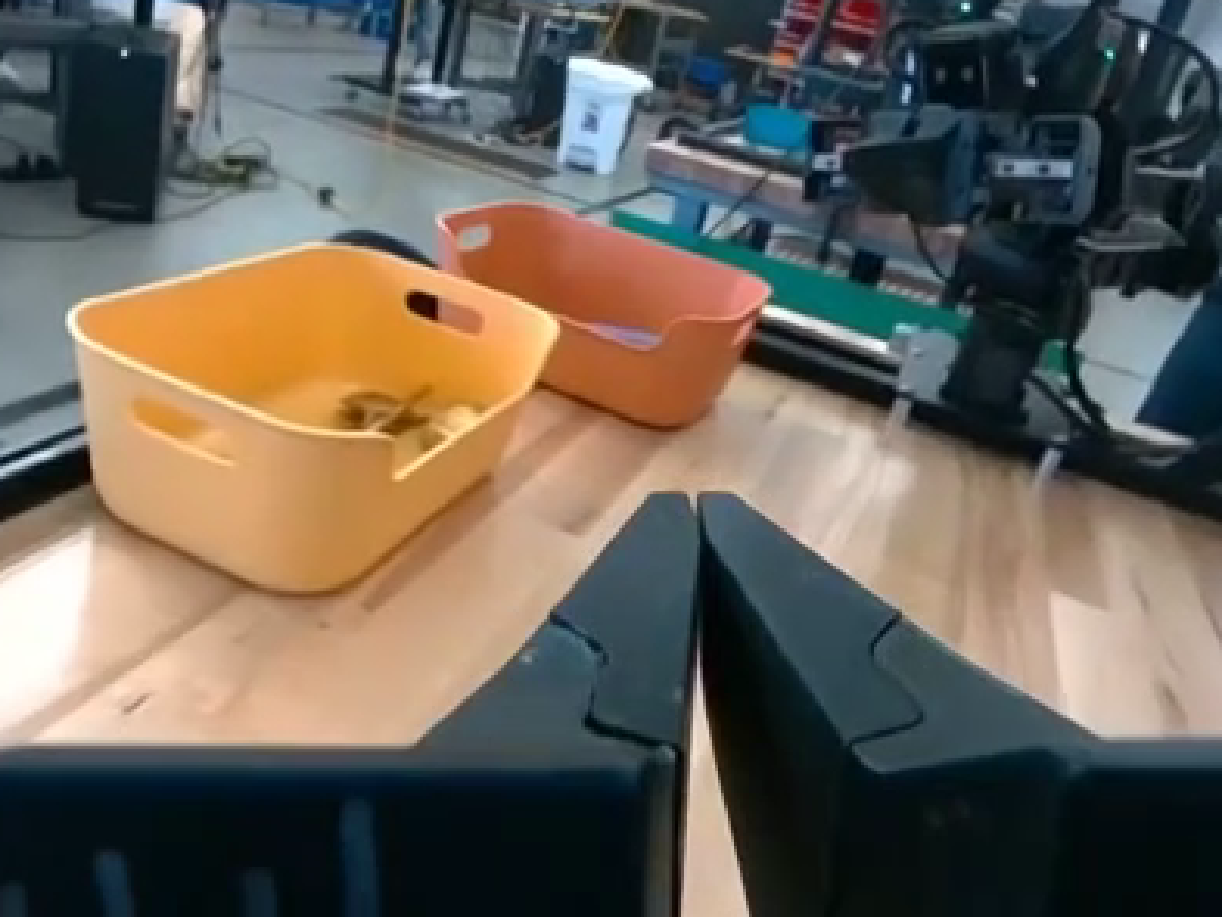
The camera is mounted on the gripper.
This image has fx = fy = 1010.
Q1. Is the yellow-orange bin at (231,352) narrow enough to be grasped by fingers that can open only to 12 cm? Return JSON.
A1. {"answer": false}

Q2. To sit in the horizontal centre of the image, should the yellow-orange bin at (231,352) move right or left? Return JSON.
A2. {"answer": "right"}

